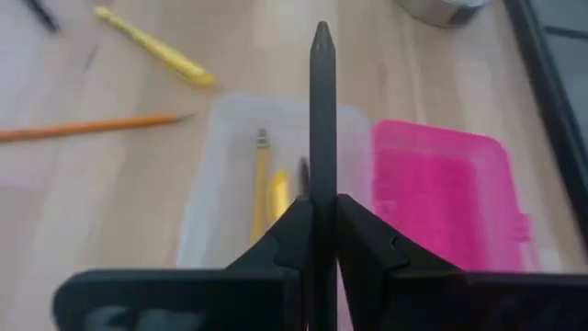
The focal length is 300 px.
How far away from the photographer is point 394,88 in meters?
0.318

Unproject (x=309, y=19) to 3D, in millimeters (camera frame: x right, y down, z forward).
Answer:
(17, -163, 333)

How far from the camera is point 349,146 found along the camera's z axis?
0.260 metres

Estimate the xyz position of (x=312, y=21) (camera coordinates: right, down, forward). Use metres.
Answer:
(0.021, -0.161, 0.333)

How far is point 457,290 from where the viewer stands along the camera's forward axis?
0.130 feet

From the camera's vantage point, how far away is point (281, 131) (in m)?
0.272

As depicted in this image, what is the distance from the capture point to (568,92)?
13.36 inches

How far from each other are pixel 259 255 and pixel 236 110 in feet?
0.743

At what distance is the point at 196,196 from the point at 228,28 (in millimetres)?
182

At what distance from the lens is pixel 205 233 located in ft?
0.759

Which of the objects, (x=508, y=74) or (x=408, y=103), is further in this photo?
(x=508, y=74)

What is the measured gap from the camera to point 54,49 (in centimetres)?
26.8

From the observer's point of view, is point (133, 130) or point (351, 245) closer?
point (351, 245)

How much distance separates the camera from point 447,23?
0.360 m

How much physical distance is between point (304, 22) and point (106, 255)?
29.3 cm

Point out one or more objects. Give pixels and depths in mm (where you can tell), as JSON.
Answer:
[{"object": "clear tray", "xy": [230, 175]}, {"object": "black pen", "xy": [321, 138], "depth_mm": 98}]

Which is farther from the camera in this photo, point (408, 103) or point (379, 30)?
point (379, 30)

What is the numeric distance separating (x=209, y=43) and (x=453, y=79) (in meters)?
0.272
